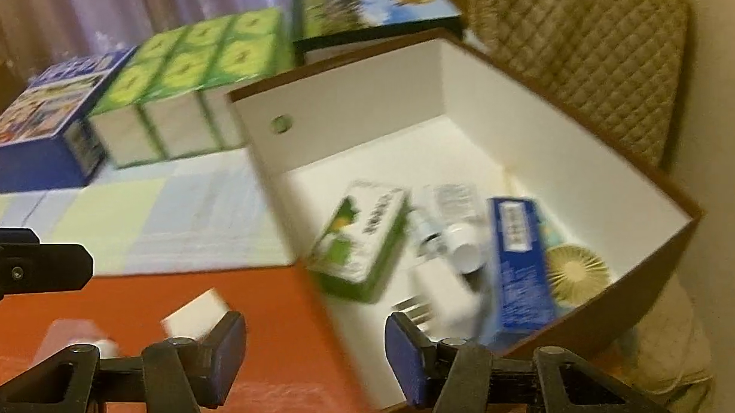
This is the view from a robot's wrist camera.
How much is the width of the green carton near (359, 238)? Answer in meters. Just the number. 0.069
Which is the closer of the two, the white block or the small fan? small fan
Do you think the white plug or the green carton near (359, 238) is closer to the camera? white plug
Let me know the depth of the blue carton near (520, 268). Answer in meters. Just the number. 0.273
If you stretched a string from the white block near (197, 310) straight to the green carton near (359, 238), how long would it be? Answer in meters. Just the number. 0.146
